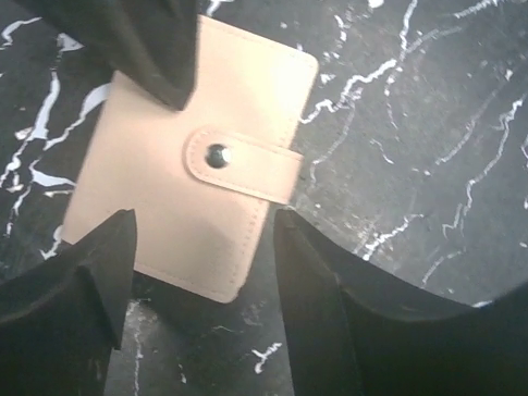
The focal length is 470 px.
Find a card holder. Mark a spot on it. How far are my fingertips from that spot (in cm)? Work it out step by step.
Where the fingertips would meet: pixel (184, 215), depth ~ 14.9 cm
Card holder: pixel (194, 165), depth ~ 19.7 cm
Forward = object depth - fingertip depth = 19.7 - 14.9 = 4.8 cm
Right of the fingertips ~ 0.1 cm
Down from the fingertips ~ -1.5 cm
Distance = sqrt(forward**2 + right**2 + down**2) = sqrt(4.8**2 + 0.1**2 + (-1.5)**2) = 5.0 cm
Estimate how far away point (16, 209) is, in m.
0.200
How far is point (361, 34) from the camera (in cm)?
20.8
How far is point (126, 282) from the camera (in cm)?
13.2
